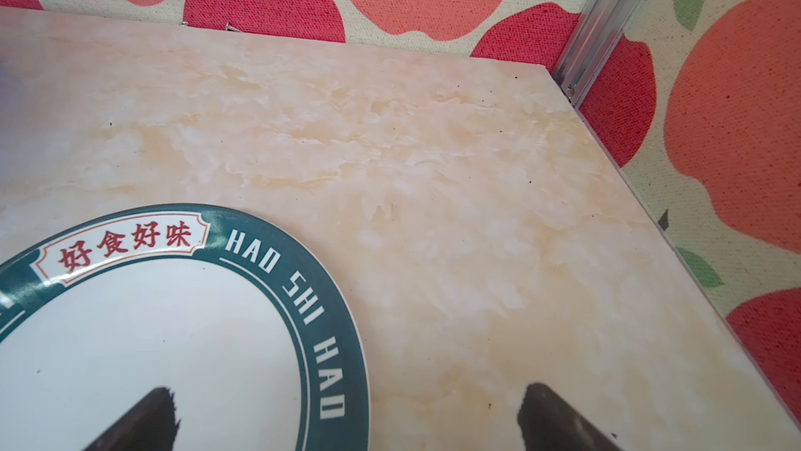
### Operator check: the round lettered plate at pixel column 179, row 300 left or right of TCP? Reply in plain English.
In this image, the round lettered plate sits on the gripper's left.

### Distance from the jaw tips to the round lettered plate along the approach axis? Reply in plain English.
Along where the gripper points, the separation between its tips and the round lettered plate is 80 millimeters.

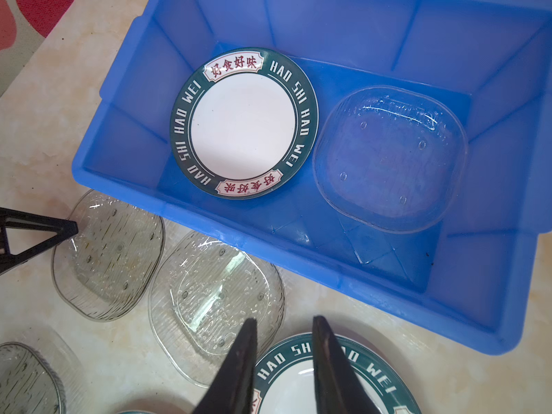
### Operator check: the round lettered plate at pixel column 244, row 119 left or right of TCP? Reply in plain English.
In this image, the round lettered plate at pixel column 244, row 119 sits on the gripper's left.

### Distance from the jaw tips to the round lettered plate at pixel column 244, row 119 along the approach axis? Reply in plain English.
Along where the gripper points, the separation between its tips and the round lettered plate at pixel column 244, row 119 is 236 millimeters.

